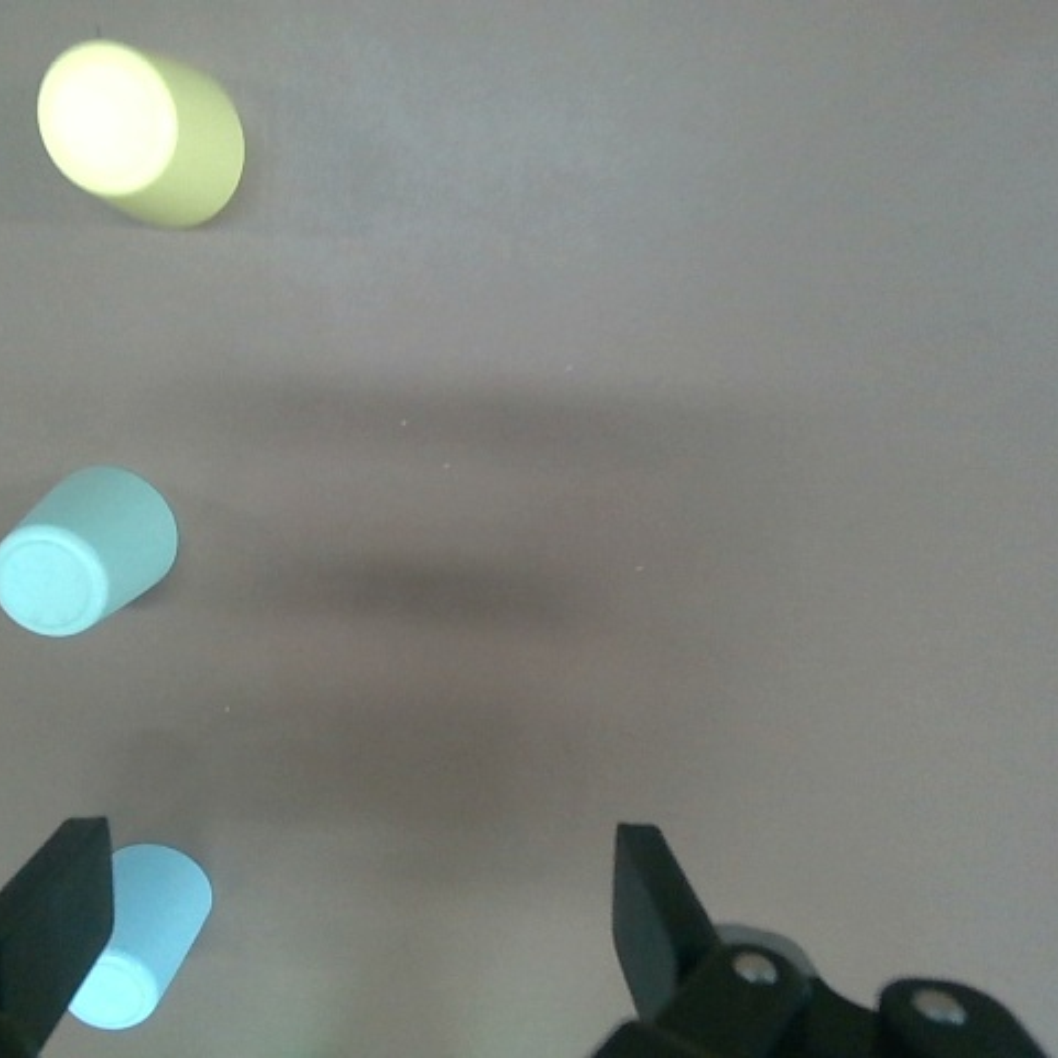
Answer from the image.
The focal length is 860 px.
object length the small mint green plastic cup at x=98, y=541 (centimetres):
9.9
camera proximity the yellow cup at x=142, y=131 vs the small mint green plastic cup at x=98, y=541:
yellow cup
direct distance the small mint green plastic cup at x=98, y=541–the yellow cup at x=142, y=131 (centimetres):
18.1
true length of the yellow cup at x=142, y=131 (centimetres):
10.0
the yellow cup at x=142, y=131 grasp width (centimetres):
6.6
